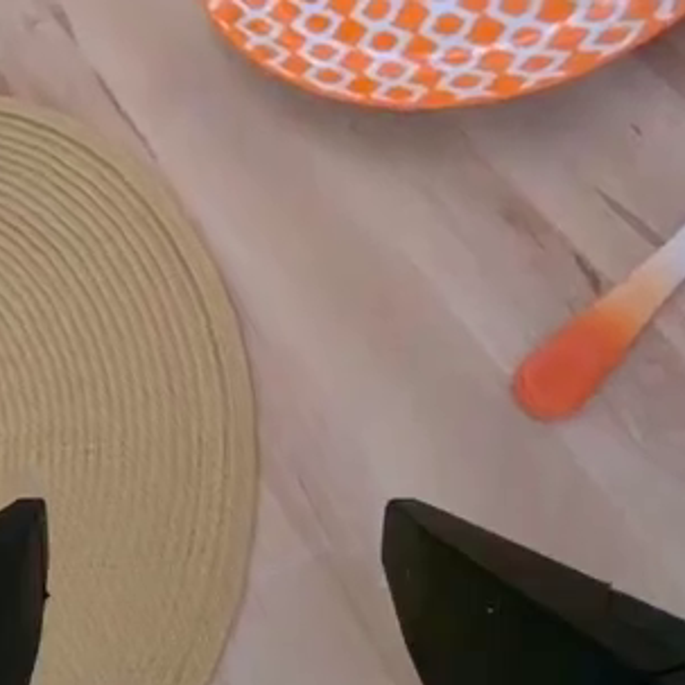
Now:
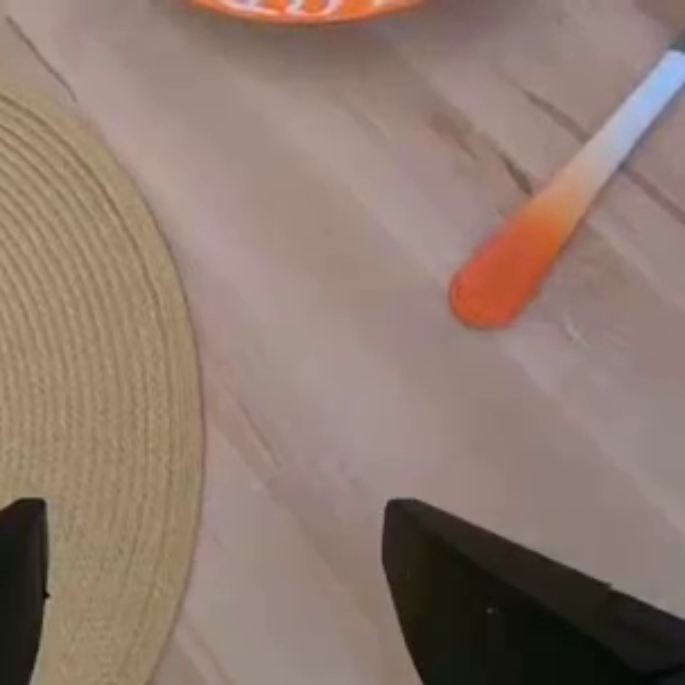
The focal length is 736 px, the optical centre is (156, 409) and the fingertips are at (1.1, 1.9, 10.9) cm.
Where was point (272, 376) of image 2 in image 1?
[327, 442]
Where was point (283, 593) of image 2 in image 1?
[322, 662]
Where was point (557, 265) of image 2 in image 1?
[622, 364]
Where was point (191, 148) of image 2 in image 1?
[263, 214]
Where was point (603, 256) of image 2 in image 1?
[669, 360]
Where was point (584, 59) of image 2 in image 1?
[661, 168]
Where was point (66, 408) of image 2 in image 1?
[119, 443]
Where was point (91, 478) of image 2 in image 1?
[137, 517]
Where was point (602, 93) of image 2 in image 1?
[677, 203]
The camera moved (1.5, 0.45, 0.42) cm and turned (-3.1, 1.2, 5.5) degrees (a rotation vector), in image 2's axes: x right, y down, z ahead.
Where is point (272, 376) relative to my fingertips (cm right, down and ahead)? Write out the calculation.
In image 1: (327, 442)
Lens distortion: small
With the camera's turn undone = (327, 442) rotated by (3.1, -1.2, -5.5) degrees = (311, 386)
Disparity in x = 311 - 272 = 39 px
Pixels from centre = 311 - 156 = 155 px
Depth = (focal length * move right - pixels from centre * move ahead) / disparity = (736 * 1.5 - 155 * 0.42) / 39 = (1104 - 65.1) / 39 = 1038.9 / 39 = 26.6 cm
Right of the camera = (x - centre x) * depth / focal length = (272 - 156) * 26.6 / 736 = 4.2 cm
Down from the camera = (y - centre y) * depth / focal length = (376 - 409) * 26.6 / 736 = -1.2 cm
From the fingertips = (right, down, depth) - fingertips = (4.2, -1.2, 26.6) - (1.1, 1.9, 10.9) = (3.1, -3.1, 15.7) cm
Would closing now pinch that exact spot? no
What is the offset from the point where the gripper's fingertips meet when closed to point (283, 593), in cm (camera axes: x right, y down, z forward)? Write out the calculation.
In image 1: (322, 662)
Lens distortion: small
With the camera's turn undone = (322, 662) rotated by (3.1, -1.2, -5.5) degrees = (324, 601)
Disparity in x = 324 - 283 = 41 px
Pixels from centre = 324 - 156 = 168 px
Depth = (focal length * move right - pixels from centre * move ahead) / disparity = (736 * 1.5 - 168 * 0.42) / 41 = (1104 - 70.56) / 41 = 1033.44 / 41 = 25.2 cm
Right of the camera = (x - centre x) * depth / focal length = (283 - 156) * 25.2 / 736 = 4.3 cm
Down from the camera = (y - centre y) * depth / focal length = (593 - 409) * 25.2 / 736 = 6.3 cm
From the fingertips = (right, down, depth) - fingertips = (4.3, 6.3, 25.2) - (1.1, 1.9, 10.9) = (3.2, 4.4, 14.3) cm
Would closing now pinch that exact spot? no
